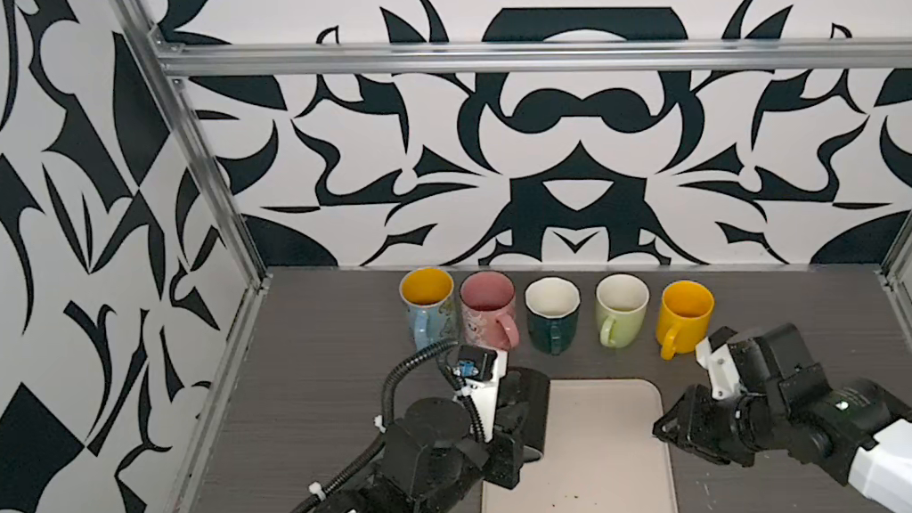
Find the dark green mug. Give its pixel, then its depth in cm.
(551, 305), 108.9 cm
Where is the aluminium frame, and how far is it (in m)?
(180, 59), 0.953 m
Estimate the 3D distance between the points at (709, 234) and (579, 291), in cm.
31.4
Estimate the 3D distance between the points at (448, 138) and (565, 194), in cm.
22.0
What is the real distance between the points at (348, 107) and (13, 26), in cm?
40.7
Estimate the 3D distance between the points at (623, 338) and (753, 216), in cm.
34.0
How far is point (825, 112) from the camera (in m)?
1.036
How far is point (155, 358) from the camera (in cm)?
98.6
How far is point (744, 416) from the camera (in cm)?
66.9
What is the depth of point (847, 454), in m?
0.546
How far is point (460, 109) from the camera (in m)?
1.040
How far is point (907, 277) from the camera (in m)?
1.251
